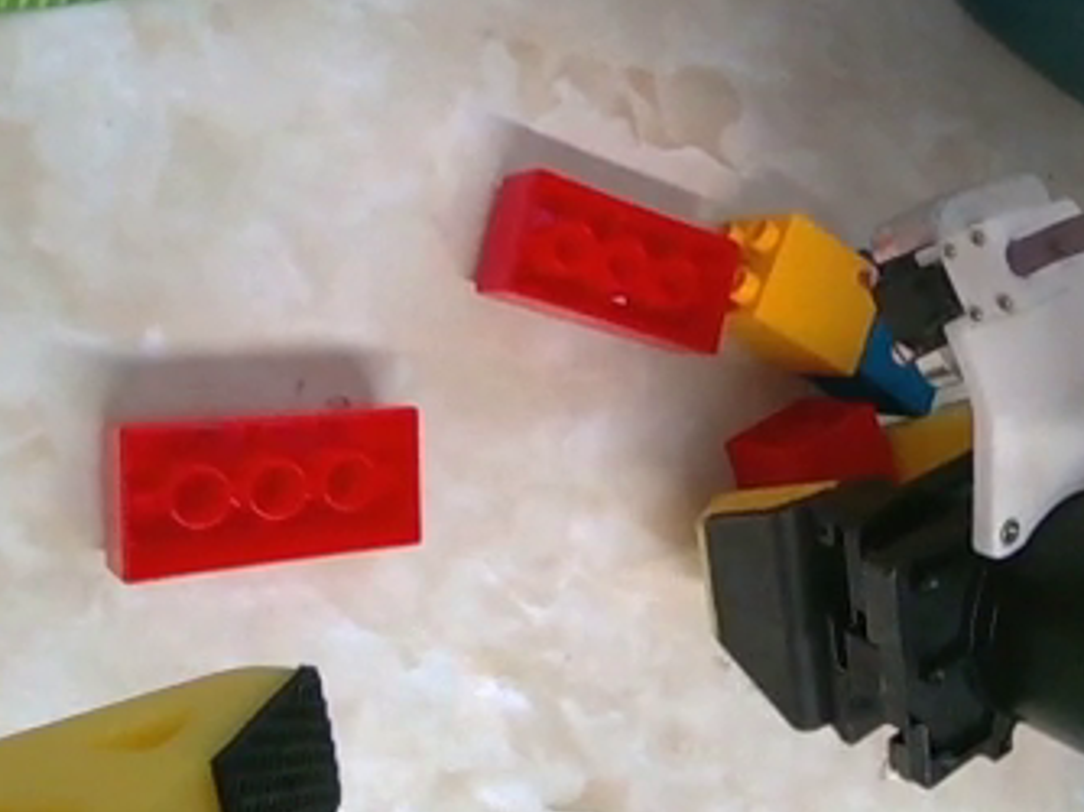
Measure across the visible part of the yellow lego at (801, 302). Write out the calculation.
True size ≈ 4.5 cm
Edges: (801, 215), (801, 371)
Size in the image = 371 − 215 = 156 px
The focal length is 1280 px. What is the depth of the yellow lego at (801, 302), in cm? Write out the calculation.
Distance from the camera = focal length × true size / size in the image = 1280 × 4.5 / 156 = 36.9 cm
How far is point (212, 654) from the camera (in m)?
0.285
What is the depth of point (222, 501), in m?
0.266
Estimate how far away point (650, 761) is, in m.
0.352
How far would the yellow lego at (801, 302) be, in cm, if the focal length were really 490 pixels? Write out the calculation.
Distance from the camera = focal length × true size / size in the image = 490 × 4.5 / 156 = 14.1 cm
